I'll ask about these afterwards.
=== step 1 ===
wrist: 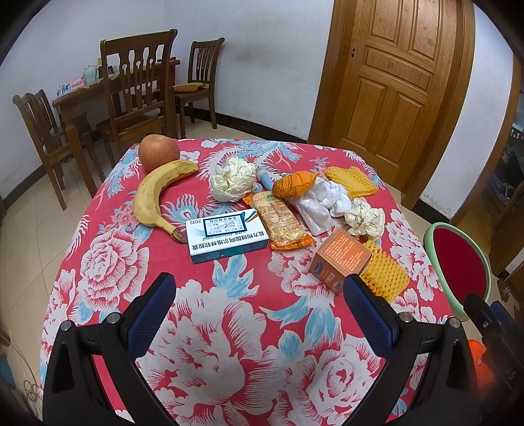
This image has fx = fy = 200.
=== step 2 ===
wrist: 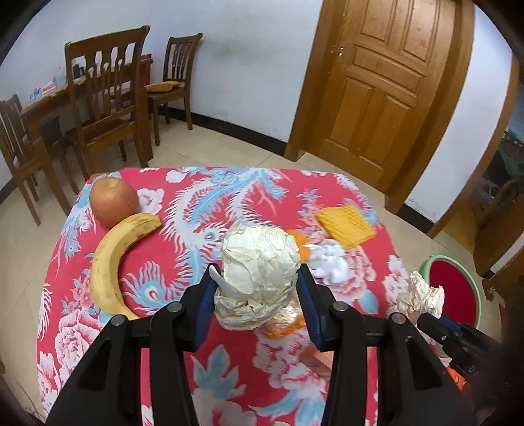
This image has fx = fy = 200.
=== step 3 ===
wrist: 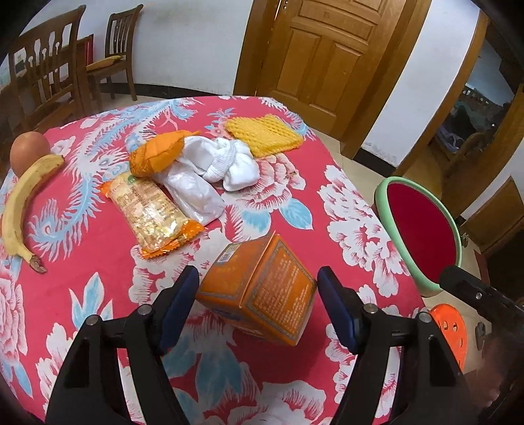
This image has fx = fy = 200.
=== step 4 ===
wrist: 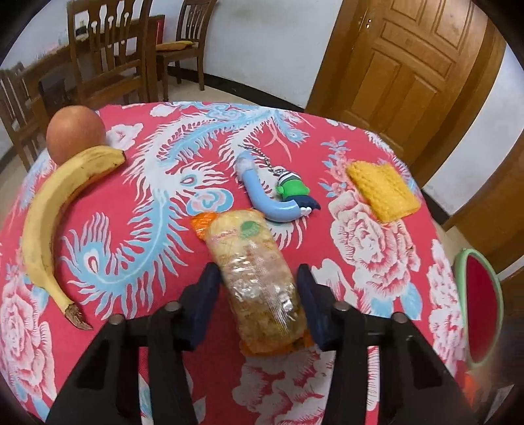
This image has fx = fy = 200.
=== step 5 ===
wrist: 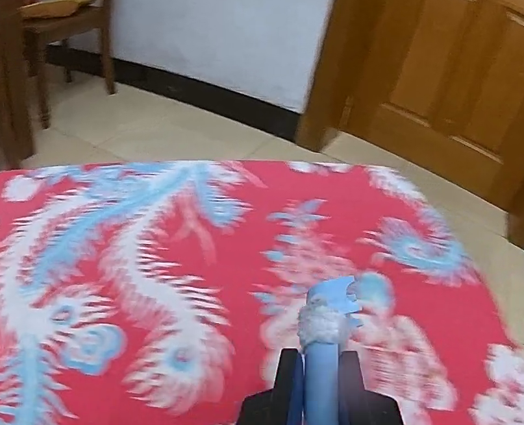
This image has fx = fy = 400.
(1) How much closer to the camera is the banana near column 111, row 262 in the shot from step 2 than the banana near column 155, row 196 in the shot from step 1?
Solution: 6.9 centimeters.
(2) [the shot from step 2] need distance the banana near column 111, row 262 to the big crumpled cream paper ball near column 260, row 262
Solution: Around 18.6 centimeters.
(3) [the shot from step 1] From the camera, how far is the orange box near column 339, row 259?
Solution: Around 18.1 centimeters.
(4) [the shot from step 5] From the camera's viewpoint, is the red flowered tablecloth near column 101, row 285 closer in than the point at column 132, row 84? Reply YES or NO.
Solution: YES.
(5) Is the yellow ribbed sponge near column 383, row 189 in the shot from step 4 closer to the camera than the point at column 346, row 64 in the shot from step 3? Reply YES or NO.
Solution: YES.
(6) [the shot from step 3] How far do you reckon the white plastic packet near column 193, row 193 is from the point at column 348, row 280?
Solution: Around 15.3 centimeters.
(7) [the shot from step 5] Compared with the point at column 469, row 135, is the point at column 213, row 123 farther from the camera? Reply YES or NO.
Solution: YES.
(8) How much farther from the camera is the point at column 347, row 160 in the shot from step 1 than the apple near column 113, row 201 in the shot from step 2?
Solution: 22.6 centimeters.
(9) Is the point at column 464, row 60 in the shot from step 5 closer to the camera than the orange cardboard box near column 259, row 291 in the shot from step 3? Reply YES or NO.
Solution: NO.
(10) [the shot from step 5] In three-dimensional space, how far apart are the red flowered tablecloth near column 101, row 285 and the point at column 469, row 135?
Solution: Around 148.0 centimeters.
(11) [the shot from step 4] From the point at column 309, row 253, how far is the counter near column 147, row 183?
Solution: Around 14.6 centimeters.
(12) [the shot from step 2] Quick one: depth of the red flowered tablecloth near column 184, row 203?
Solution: Around 29.1 centimeters.
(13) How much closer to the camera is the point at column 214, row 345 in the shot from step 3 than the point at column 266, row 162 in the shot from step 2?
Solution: 132.6 centimeters.
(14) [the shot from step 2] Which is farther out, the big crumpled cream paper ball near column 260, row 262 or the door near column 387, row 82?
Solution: The door.
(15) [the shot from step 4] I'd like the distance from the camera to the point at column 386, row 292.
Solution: Around 13.7 centimeters.
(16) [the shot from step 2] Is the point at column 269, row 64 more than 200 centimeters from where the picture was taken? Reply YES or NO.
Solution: NO.
